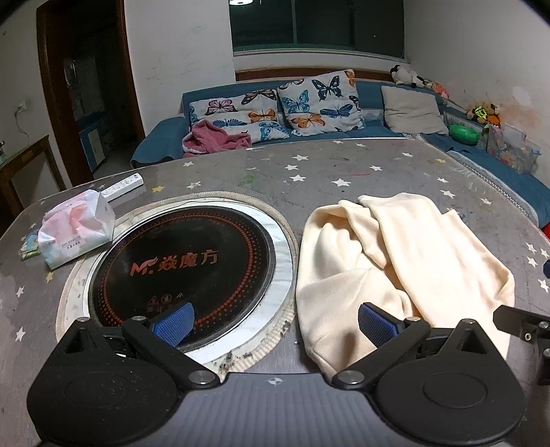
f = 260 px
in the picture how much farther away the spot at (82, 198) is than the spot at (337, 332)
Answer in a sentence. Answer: From the viewpoint, the spot at (82, 198) is farther than the spot at (337, 332) by approximately 12.5 cm.
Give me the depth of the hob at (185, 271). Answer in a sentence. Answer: The range from the camera to the hob at (185, 271) is 27.3 cm.
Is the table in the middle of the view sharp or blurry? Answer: It looks sharp, with its speckles and star shapes clearly visible.
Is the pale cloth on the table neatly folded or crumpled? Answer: Crumpled
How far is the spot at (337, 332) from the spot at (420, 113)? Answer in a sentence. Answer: Between the spot at (337, 332) and the spot at (420, 113), the distance is 224.8 cm.
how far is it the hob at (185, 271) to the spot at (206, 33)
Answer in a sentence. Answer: Going straight from the hob at (185, 271) to the spot at (206, 33) covers 193.6 cm.
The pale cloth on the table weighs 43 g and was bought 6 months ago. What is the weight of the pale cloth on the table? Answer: The pale cloth weighs 43 g.
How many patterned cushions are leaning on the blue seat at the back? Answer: Two
